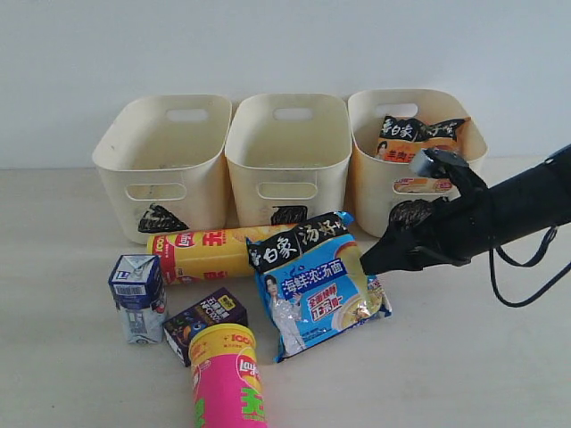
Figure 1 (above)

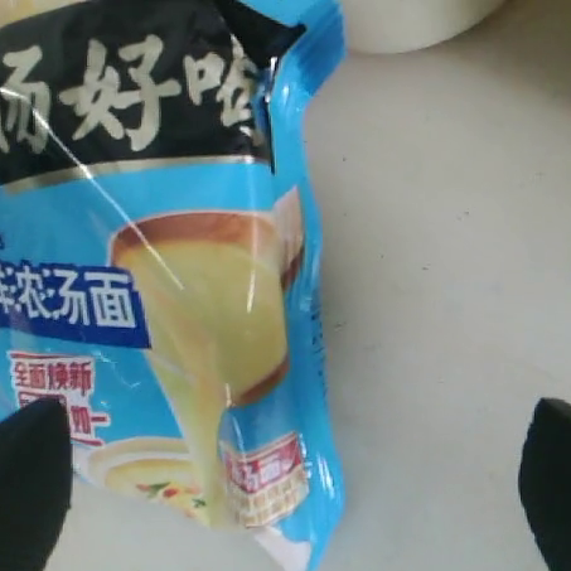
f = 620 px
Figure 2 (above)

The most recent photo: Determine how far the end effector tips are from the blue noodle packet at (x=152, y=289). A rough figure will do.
about 5 centimetres
